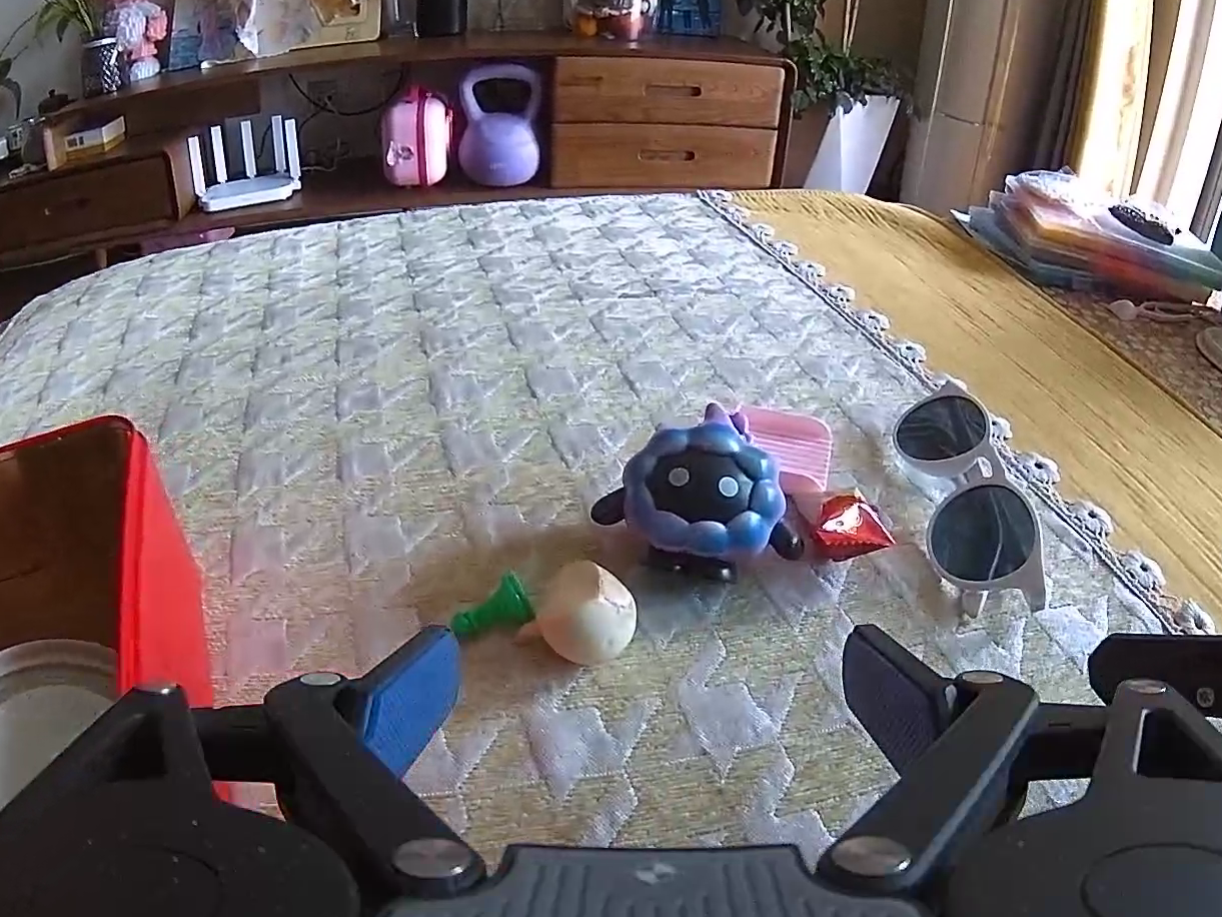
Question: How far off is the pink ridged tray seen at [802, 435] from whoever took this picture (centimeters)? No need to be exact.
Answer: 30 centimeters

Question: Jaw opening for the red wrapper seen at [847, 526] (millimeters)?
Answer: 22 millimeters

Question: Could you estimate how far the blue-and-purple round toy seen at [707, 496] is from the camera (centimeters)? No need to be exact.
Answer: 22 centimeters

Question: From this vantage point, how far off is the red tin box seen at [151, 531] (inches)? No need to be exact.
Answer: 7 inches

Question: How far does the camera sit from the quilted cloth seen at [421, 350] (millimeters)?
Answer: 347 millimeters

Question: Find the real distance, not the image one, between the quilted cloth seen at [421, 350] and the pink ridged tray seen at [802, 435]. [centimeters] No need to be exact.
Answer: 18 centimeters

